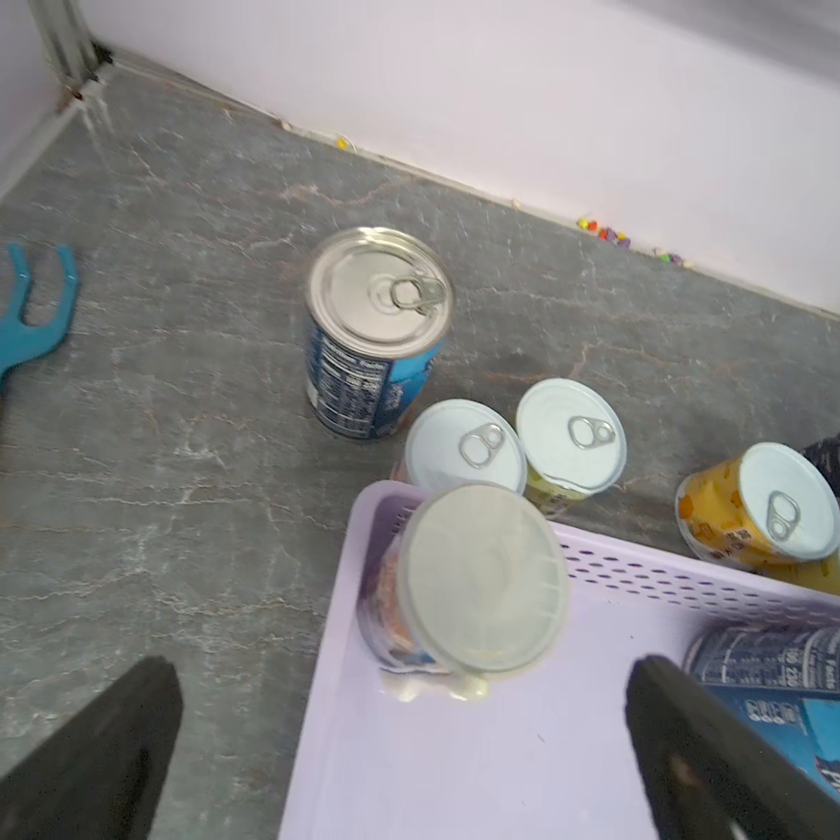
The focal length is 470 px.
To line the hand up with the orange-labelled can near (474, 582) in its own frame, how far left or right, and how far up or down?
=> Right: 29 millimeters / down: 41 millimeters
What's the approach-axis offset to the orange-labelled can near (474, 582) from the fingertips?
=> Around 65 millimeters
